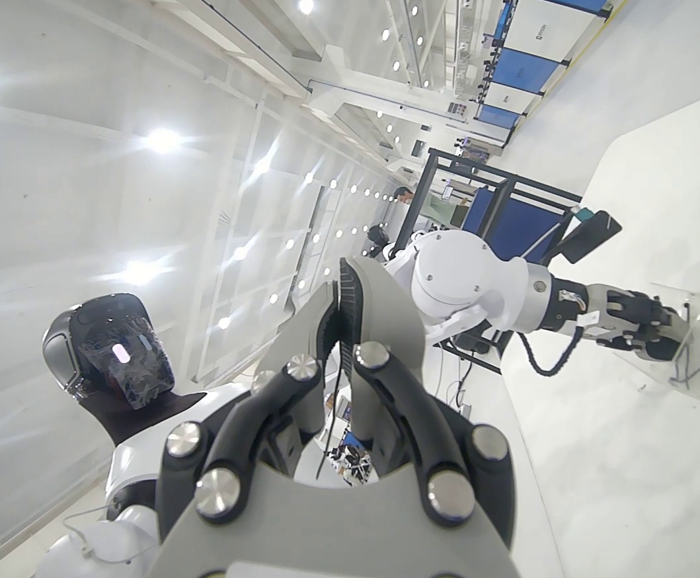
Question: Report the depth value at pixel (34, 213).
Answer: 259.1 cm

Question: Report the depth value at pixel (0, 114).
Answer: 209.7 cm

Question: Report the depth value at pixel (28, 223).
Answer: 258.1 cm

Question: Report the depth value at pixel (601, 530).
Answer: 33.9 cm

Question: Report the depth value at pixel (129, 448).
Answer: 50.0 cm

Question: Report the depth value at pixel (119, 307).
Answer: 57.8 cm

